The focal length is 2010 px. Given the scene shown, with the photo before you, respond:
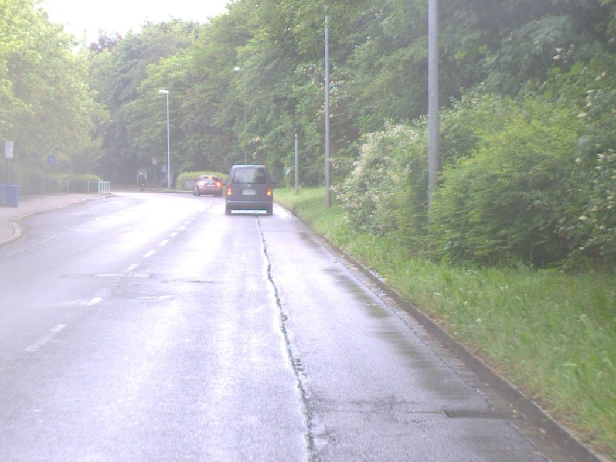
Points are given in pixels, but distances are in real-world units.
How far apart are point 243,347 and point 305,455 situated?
6.32 m

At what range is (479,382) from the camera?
14952 mm

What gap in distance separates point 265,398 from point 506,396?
1768 mm

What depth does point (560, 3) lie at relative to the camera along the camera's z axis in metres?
29.4

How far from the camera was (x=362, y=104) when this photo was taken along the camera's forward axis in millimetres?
66090

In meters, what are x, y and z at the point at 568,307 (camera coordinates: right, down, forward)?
(2.11, 0.62, 16.42)

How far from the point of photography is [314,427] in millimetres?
12115

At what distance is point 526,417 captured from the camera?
1296 centimetres

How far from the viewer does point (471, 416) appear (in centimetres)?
1285

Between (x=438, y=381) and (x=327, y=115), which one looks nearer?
(x=438, y=381)

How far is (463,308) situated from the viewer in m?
19.1

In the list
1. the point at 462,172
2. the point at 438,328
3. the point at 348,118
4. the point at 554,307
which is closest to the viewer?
the point at 554,307

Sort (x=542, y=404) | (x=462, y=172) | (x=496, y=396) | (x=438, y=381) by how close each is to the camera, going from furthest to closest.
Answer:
(x=462, y=172)
(x=438, y=381)
(x=496, y=396)
(x=542, y=404)

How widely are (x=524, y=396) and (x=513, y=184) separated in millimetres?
8948

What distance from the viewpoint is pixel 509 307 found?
1765cm

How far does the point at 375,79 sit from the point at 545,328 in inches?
1981

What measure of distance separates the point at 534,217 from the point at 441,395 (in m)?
8.58

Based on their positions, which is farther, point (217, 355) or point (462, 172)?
point (462, 172)

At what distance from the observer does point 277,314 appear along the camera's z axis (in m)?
21.0

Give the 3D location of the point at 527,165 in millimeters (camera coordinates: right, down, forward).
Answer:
(2417, -723, 22181)

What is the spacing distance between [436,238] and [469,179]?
2686 millimetres

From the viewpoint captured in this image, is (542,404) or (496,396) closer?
(542,404)

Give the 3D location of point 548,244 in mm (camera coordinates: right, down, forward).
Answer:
(2634, 140, 22153)
